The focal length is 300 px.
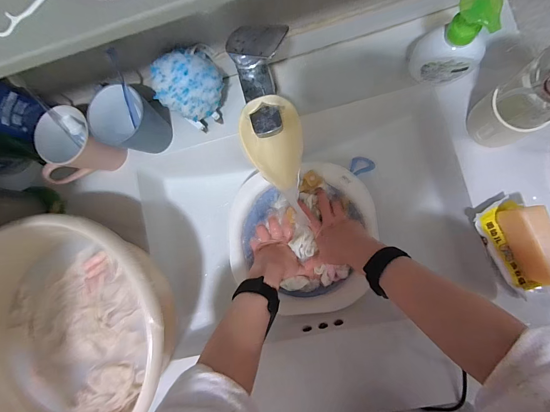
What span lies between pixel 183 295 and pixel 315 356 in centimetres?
27.7

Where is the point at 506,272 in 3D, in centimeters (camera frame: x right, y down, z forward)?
(33.5, 9.6, 41.6)

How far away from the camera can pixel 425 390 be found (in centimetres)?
41.8

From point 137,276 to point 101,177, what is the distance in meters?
0.261

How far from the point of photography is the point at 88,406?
472 mm

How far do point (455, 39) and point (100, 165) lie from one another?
0.585m

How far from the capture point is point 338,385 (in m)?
0.466

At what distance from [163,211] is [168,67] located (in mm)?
274

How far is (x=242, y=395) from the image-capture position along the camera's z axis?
0.895ft

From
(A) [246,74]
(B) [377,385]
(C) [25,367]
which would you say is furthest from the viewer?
(C) [25,367]

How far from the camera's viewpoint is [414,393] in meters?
0.424

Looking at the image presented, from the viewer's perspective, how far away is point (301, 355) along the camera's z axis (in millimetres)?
484

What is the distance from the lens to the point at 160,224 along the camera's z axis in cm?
59.0

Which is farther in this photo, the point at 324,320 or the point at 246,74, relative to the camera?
the point at 324,320

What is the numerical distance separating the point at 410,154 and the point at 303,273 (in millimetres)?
298

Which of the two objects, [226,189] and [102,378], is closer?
[102,378]

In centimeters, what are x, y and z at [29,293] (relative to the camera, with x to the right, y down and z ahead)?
(-41.2, 14.8, 51.1)

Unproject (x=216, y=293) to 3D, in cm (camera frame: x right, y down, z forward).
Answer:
(-11.8, 17.7, 60.0)

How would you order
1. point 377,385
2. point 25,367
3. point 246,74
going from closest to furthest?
point 246,74, point 377,385, point 25,367

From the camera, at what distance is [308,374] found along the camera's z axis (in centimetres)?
47.5

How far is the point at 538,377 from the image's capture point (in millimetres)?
206

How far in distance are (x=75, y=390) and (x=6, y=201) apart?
33.4 centimetres

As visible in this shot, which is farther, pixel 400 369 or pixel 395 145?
pixel 395 145
